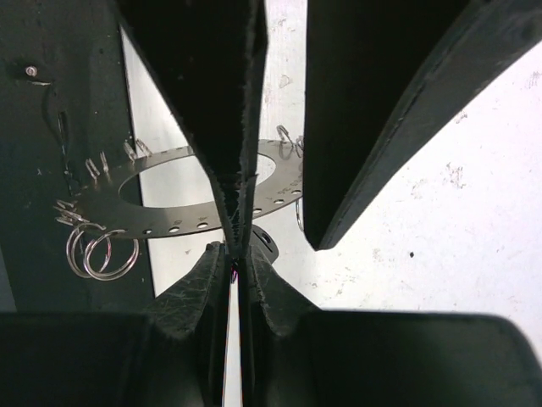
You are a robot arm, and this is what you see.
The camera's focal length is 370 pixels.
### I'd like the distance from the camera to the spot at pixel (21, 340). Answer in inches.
Around 1.2in.

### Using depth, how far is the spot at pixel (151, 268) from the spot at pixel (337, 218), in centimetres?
Somewhere around 30.9cm.

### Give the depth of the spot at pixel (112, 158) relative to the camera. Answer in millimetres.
About 327mm from the camera.

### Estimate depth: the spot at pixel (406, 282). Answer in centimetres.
46.3cm from the camera.

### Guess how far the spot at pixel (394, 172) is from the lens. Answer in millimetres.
Estimated at 86mm.

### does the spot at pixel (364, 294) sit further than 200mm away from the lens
Yes.

